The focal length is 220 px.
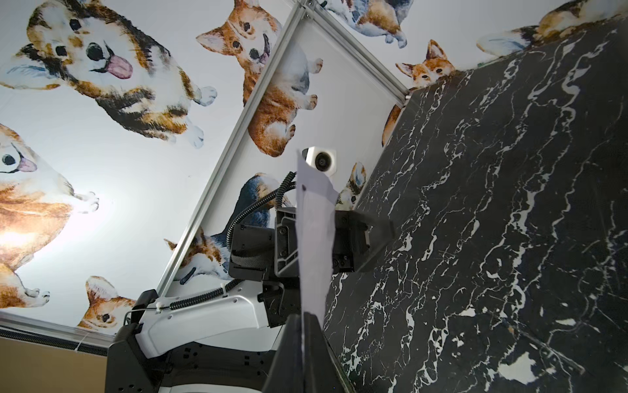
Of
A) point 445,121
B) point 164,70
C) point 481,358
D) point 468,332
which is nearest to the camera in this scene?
point 481,358

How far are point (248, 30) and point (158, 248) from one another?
61.8cm

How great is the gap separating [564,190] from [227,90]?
0.697 meters

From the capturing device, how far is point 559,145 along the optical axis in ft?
1.028

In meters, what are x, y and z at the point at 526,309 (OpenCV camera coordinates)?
(0.278, 0.128, 0.274)

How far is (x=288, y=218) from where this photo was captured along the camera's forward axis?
0.221 metres

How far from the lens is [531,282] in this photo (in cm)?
28.0

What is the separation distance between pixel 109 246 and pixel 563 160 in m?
0.944

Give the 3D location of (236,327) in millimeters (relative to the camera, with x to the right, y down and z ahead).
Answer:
(-100, 176, 324)

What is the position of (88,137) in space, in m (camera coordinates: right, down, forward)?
(-0.534, -0.143, 0.543)

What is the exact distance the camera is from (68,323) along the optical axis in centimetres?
59.3

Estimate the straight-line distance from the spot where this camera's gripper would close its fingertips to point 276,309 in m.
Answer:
0.250

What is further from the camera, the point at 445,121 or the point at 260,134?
the point at 260,134

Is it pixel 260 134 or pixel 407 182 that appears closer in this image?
pixel 407 182

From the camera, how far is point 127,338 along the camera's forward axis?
29.0 centimetres

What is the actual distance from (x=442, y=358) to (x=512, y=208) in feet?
0.774

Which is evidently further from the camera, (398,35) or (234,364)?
(398,35)

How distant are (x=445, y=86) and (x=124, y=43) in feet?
2.646

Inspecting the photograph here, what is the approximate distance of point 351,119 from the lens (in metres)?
0.718

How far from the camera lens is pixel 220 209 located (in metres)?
0.656

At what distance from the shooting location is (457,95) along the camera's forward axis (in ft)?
1.701

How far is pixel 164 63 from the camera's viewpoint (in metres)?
0.561

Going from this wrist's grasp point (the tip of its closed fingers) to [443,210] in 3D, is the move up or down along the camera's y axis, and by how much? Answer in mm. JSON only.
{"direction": "up", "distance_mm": 31}

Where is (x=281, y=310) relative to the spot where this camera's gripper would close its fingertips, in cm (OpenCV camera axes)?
(-3.4, 9.9, 22.2)

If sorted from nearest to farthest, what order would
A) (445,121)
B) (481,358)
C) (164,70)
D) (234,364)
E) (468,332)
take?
(481,358), (468,332), (234,364), (445,121), (164,70)

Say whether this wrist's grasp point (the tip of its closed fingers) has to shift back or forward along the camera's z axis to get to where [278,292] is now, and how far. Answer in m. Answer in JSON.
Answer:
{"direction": "forward", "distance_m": 0.226}

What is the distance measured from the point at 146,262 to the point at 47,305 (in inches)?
9.68
